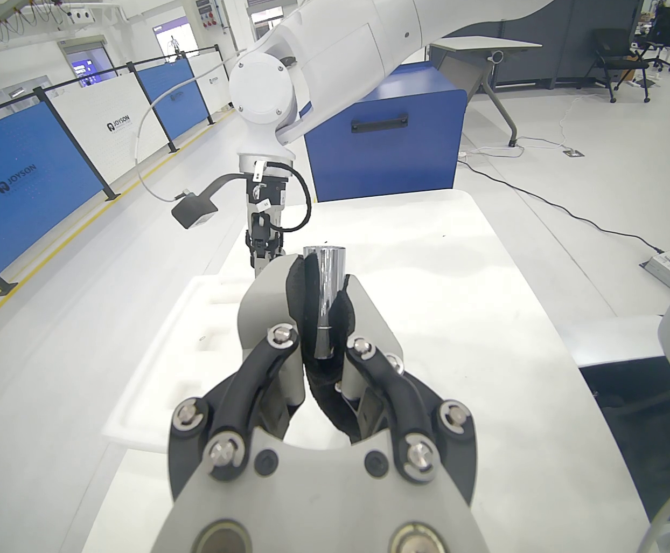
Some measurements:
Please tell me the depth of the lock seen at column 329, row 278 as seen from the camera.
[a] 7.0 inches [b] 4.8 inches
[b] 4.8 inches
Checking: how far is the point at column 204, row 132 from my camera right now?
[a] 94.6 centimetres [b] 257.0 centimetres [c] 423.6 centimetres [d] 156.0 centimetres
[c] 423.6 centimetres
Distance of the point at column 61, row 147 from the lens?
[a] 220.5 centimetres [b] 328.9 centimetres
[a] 220.5 centimetres
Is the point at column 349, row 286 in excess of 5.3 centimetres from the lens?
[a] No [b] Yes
[b] Yes
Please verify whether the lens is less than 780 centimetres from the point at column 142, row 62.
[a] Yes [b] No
[a] Yes
